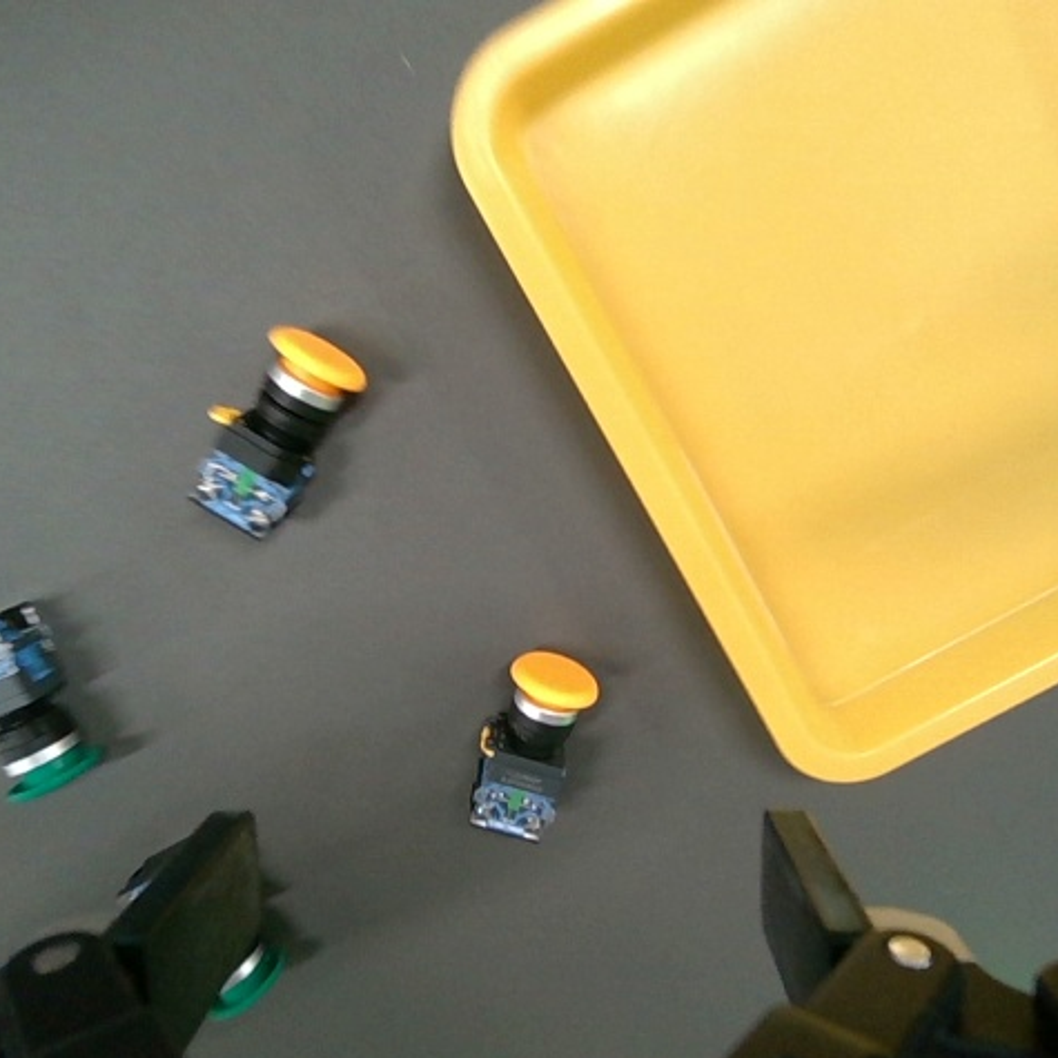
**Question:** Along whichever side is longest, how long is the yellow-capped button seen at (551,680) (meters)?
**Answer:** approx. 0.040 meters

